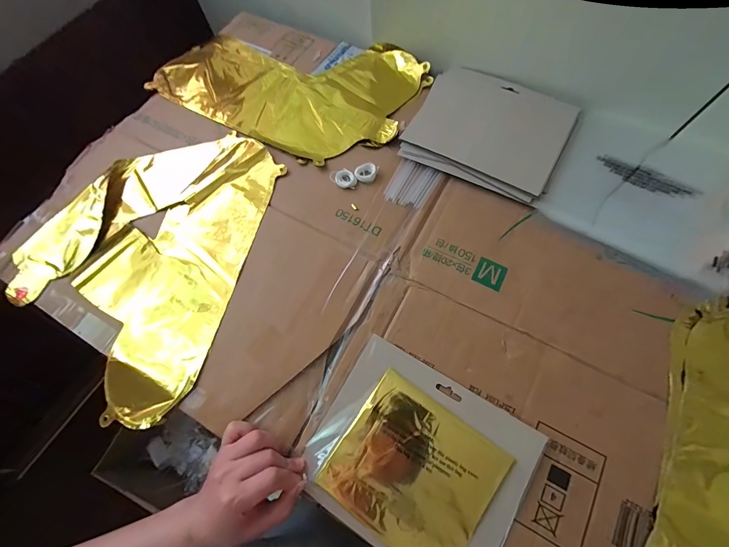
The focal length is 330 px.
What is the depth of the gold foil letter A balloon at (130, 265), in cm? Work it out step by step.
Opposite edges: (261, 143), (101, 425)
Actual size ≈ 40.5 cm
Apparent size = √((261 - 101)² + (425 - 143)²) = 324 px
Depth = focal length · actual size / apparent size = 330 · 40.5 / 324 = 41.2 cm
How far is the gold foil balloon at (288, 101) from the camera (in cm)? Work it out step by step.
Opposite edges: (145, 84), (410, 99)
Actual size ≈ 42.1 cm
Apparent size = √((410 - 145)² + (99 - 84)²) = 265 px
Depth = focal length · actual size / apparent size = 330 · 42.1 / 265 = 52.4 cm
